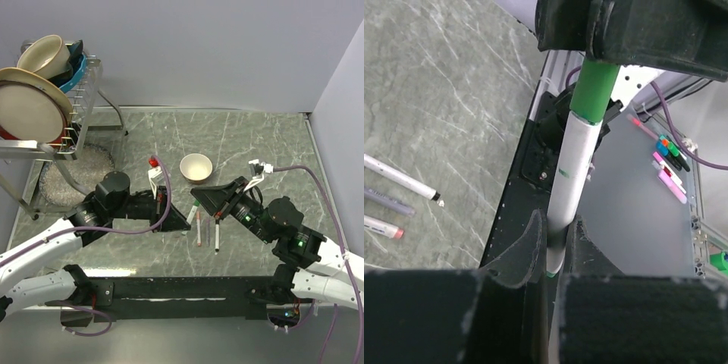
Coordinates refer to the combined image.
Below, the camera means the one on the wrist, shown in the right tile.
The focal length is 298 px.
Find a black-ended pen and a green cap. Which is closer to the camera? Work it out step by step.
Black-ended pen: pixel (389, 173), depth ≈ 33.7 cm
Green cap: pixel (595, 87), depth ≈ 9.4 cm
Depths: 9.4 < 33.7
Closer: green cap
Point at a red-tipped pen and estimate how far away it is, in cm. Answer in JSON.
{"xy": [367, 220], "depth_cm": 30.7}
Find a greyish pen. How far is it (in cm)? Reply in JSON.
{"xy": [374, 195], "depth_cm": 31.9}
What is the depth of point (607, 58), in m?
0.069
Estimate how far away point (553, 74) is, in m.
0.612
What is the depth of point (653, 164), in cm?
74.2
